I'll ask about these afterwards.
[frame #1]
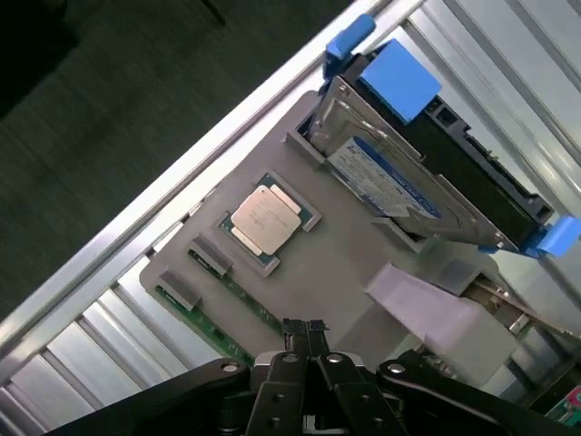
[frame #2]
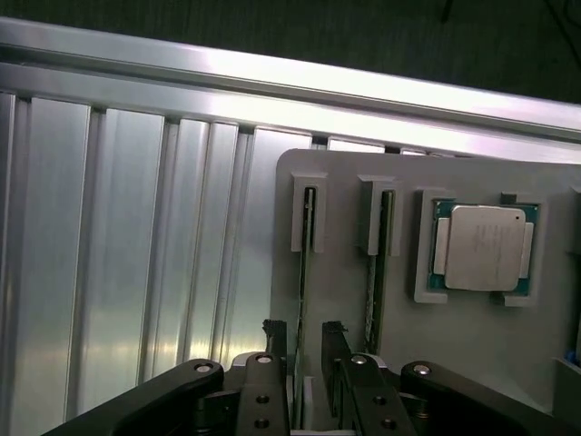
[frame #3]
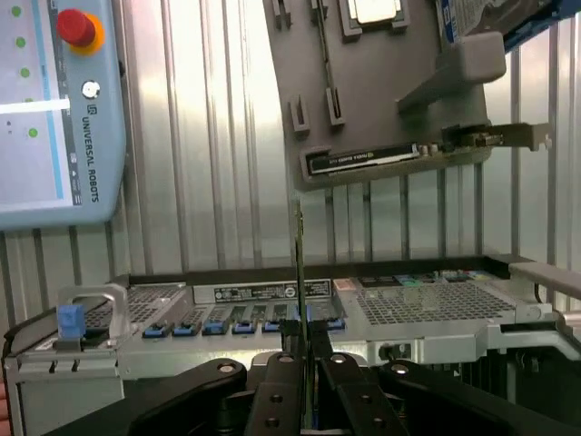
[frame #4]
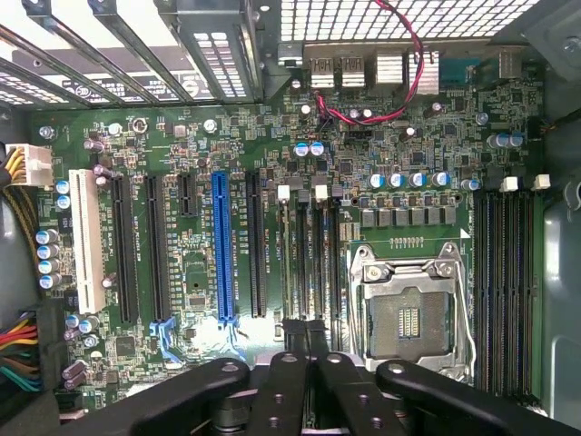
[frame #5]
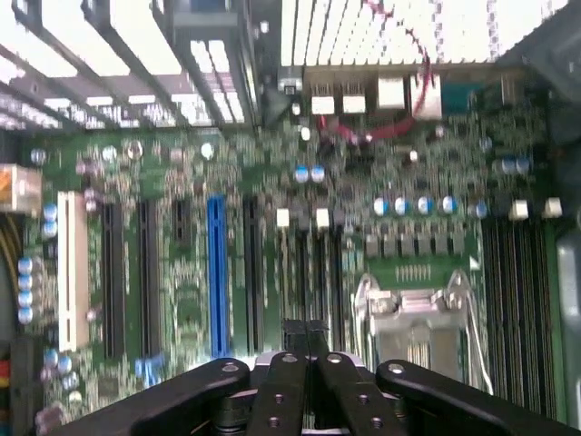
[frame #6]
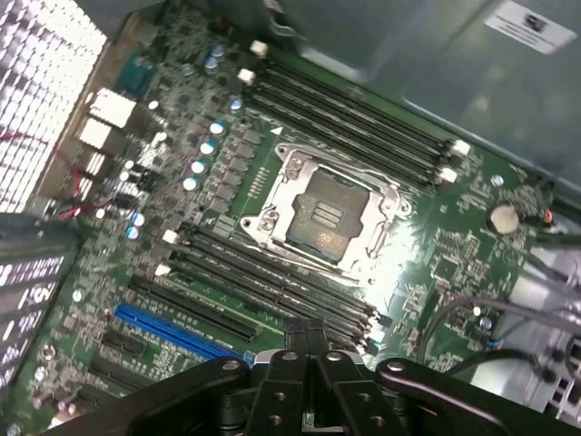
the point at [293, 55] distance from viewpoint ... 24.8 centimeters
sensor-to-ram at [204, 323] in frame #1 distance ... 27.3 centimeters
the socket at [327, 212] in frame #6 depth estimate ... 24.6 centimeters
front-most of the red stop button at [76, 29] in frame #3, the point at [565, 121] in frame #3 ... the red stop button at [76, 29] in frame #3
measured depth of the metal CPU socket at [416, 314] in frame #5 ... 20.8 centimeters
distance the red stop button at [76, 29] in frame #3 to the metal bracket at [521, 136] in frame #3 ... 37.1 centimeters
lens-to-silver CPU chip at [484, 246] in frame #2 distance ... 17.6 centimeters
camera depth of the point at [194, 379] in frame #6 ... 9.2 centimeters
